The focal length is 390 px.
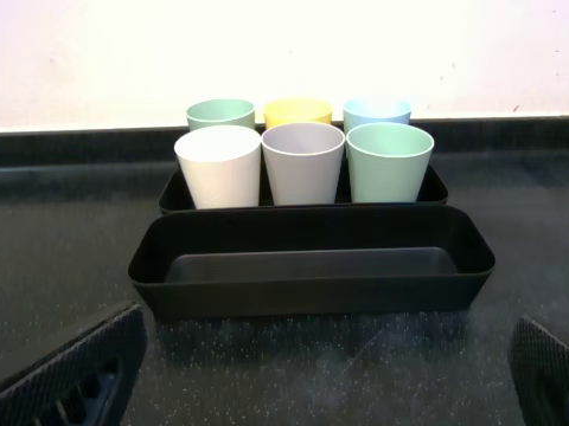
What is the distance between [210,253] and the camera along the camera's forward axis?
33.9 cm

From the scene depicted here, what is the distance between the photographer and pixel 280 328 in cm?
27.5

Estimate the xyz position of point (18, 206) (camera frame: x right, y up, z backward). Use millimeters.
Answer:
(-285, 7, -427)

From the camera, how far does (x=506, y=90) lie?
449mm

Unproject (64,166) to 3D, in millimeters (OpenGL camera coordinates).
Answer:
(-272, 58, -492)

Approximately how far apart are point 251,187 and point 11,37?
321 mm

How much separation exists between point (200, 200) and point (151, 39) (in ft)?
0.676

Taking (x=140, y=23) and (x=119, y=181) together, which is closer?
(x=140, y=23)

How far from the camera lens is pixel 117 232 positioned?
1.248ft

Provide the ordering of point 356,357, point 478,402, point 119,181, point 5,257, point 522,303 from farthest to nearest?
point 119,181, point 5,257, point 522,303, point 356,357, point 478,402

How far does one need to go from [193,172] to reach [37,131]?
10.68 inches

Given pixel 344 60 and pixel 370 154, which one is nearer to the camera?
pixel 370 154

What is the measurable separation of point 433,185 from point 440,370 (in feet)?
0.572

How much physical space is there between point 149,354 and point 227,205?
136 millimetres

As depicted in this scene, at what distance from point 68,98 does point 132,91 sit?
0.253ft

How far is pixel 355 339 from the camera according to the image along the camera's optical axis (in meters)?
0.263

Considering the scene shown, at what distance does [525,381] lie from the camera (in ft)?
0.284

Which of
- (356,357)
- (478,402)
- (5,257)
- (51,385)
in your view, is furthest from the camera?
(5,257)

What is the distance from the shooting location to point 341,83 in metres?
0.445

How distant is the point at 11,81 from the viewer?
0.452 m

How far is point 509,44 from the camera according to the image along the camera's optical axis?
1.383 ft

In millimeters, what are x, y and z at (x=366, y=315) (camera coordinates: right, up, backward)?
(61, -75, -279)

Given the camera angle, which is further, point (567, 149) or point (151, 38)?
point (567, 149)
